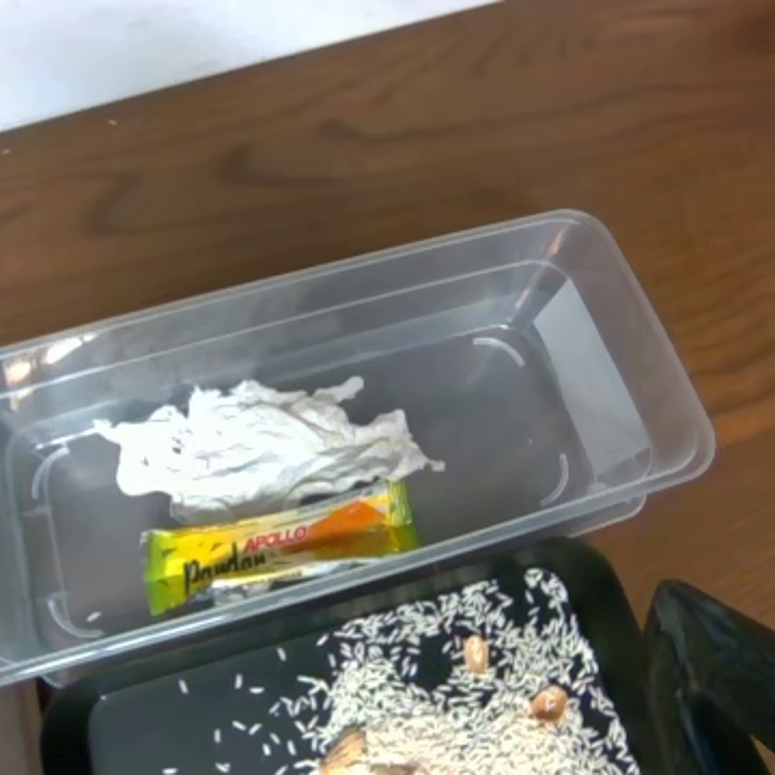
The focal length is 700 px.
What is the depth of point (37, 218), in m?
0.447
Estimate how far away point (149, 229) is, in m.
0.444
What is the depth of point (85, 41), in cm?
43.5
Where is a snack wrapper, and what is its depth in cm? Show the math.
Pixel: (291, 545)
Endpoints: (144, 575), (410, 511)
Span in the image = sqrt((410 - 144)^2 + (575 - 511)^2) = 274 px
Physical span: about 13.4 cm
Depth = focal length * physical span / span in the image = 700 * 13.4 / 274 = 34.2 cm
